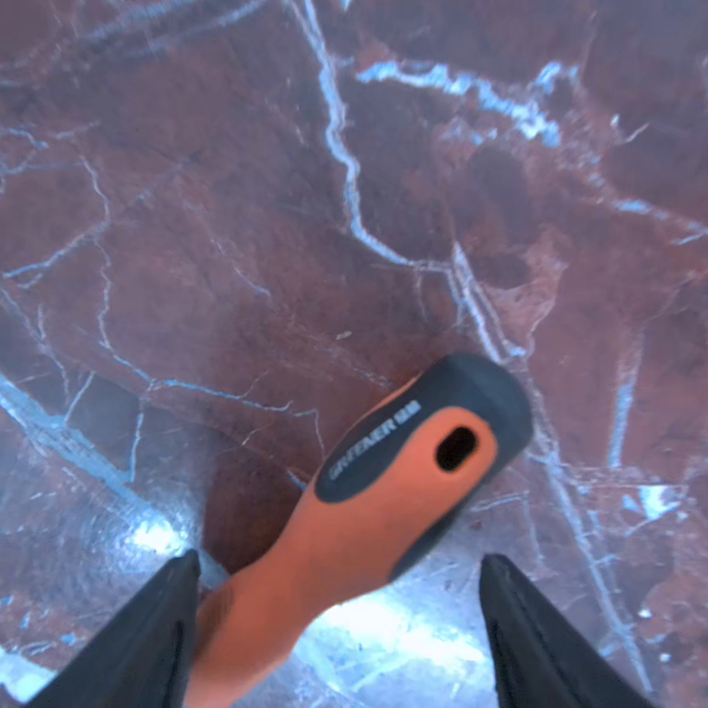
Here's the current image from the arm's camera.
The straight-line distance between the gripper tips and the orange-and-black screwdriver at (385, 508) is 0.029 m.
